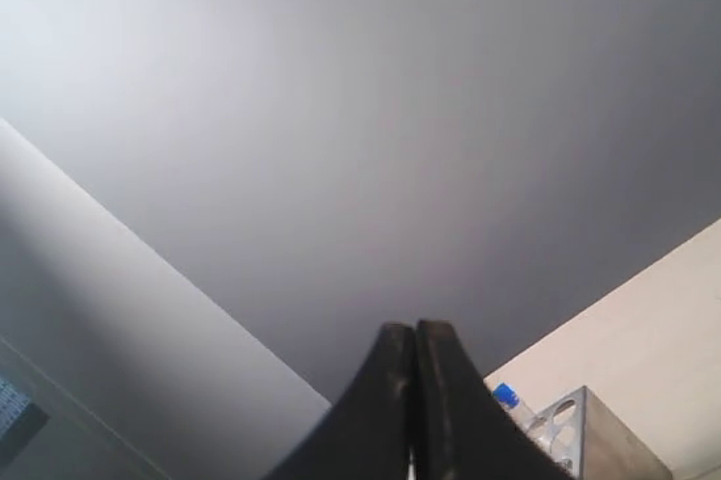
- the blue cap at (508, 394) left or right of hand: right
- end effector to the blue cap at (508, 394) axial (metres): 0.271
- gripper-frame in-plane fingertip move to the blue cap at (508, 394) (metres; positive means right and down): 0.066, 0.213
